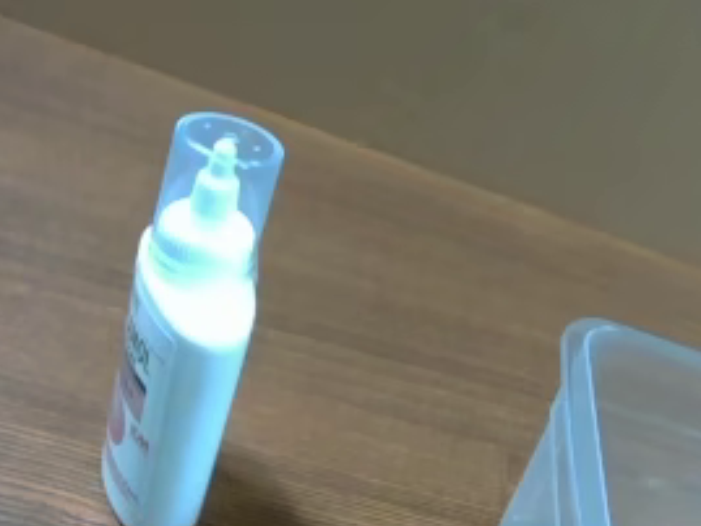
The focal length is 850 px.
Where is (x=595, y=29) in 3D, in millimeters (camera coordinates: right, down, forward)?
(163, -156, 546)

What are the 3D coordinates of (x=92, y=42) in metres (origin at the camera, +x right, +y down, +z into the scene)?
(-0.166, -0.146, 0.612)

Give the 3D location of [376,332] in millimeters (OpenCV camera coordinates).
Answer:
(15, 35, 434)

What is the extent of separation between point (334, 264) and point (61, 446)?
0.19 metres

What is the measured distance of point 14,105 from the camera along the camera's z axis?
519 mm

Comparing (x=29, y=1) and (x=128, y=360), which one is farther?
(x=29, y=1)

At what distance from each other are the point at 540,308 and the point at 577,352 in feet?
0.74

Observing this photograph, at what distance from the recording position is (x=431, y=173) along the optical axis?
2.028 feet

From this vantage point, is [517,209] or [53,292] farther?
[517,209]

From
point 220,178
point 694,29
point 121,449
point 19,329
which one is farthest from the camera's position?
point 694,29

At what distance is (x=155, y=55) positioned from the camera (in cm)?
61.0

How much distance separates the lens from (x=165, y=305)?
25.0 cm

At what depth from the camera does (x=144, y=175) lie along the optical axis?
19.52 inches

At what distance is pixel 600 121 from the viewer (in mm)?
576

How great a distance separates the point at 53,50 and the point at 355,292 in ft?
0.91

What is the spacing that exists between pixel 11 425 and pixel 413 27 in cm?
36.0

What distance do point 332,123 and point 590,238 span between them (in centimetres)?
20.3

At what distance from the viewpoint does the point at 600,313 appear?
0.52 meters

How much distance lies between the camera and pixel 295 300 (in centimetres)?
43.9

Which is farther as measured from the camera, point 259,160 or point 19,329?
point 19,329

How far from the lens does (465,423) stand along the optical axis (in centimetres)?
39.3

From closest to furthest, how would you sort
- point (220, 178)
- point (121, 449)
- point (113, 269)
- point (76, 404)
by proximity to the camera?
point (220, 178) < point (121, 449) < point (76, 404) < point (113, 269)

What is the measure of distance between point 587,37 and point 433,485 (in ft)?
1.10
